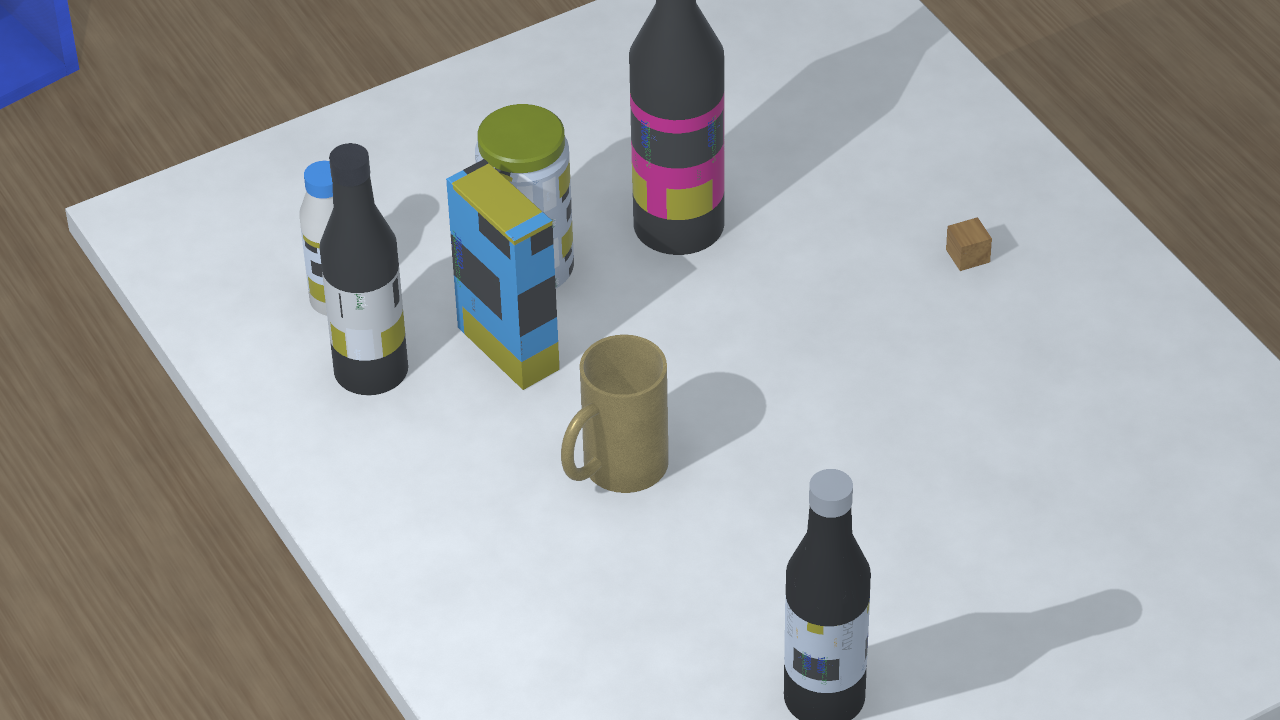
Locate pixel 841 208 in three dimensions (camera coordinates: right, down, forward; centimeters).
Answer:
(16.9, -12.7, 296.0)

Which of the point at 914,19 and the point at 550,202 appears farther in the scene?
the point at 914,19

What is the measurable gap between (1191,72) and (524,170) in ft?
5.110

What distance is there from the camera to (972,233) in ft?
9.503

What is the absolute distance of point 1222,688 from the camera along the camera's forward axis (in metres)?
2.599

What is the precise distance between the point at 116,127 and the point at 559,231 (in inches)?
54.56

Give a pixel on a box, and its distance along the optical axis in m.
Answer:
[504, 273], 2.743 m

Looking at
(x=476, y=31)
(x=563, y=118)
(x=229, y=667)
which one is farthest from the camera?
(x=476, y=31)

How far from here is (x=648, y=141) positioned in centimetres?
284.4

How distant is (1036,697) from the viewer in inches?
102.20

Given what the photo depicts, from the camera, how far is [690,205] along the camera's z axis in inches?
113.59

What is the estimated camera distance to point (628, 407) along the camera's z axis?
2.673 metres

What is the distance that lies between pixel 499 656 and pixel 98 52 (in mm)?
1766

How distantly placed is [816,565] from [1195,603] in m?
0.350

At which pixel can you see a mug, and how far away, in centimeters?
(620,416), 268.0 centimeters

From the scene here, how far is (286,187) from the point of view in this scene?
2.989 m

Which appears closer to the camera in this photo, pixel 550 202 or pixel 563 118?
pixel 550 202

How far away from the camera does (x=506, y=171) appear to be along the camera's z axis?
279.3 centimetres

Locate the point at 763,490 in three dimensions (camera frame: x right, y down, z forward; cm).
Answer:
(9.6, 10.1, 274.2)
